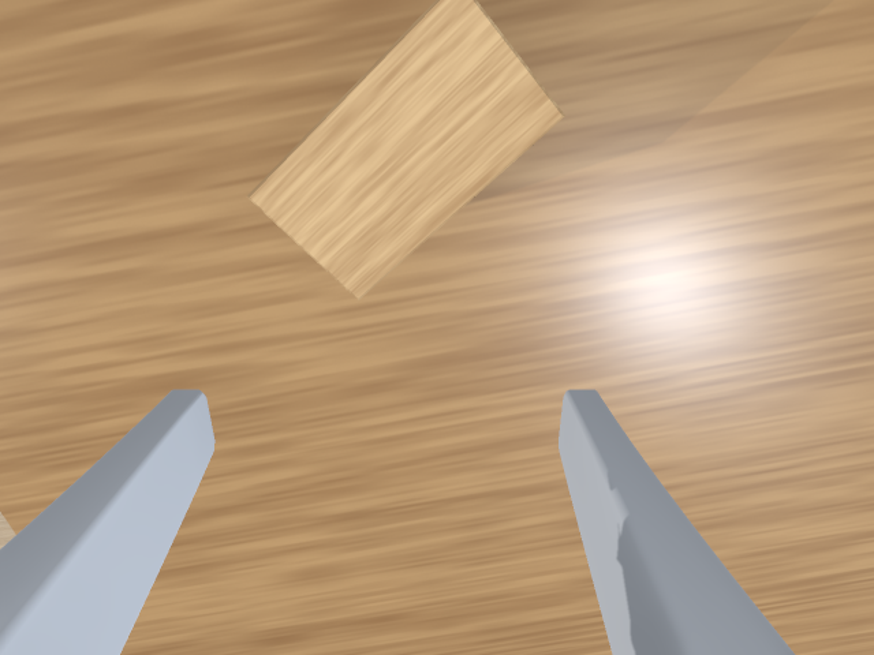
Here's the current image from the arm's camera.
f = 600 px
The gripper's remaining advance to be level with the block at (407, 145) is 71 millimeters.
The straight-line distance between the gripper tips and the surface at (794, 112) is 214 millimeters.
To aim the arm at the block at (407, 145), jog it 3 millimeters to the right and 44 millimeters up.
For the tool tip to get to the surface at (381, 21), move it 9 millimeters to the left, 77 millimeters up and 139 millimeters forward.
